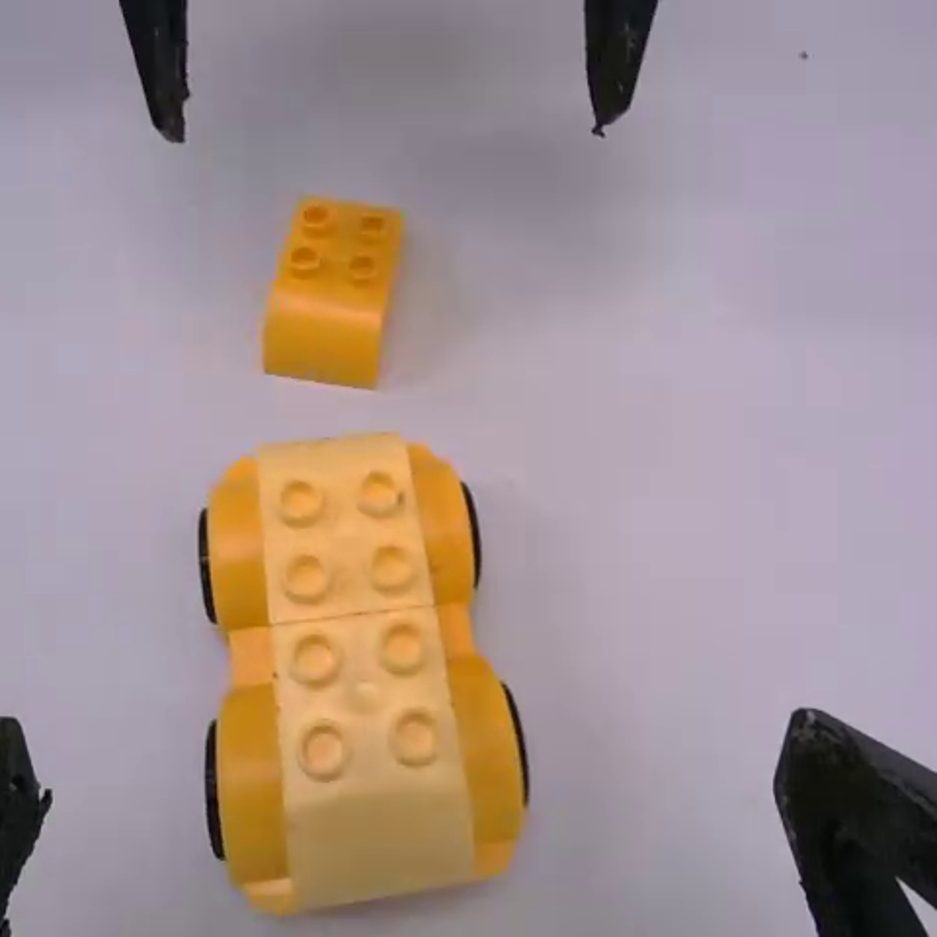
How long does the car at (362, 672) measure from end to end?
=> Roughly 9.0 centimetres at its longest.
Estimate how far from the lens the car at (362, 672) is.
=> Roughly 14.1 centimetres.
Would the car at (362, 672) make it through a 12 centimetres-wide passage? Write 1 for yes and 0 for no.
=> 1
